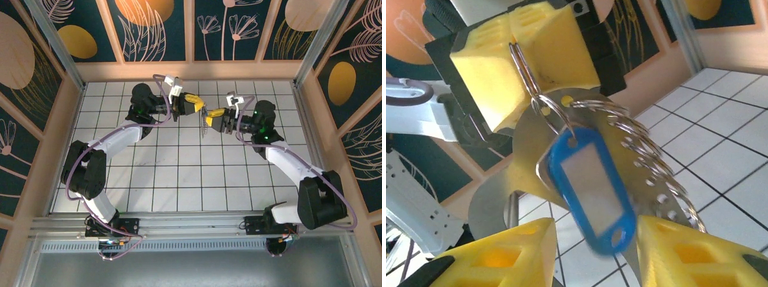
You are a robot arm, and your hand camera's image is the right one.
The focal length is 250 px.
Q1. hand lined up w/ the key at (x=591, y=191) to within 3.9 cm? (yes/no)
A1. Yes.

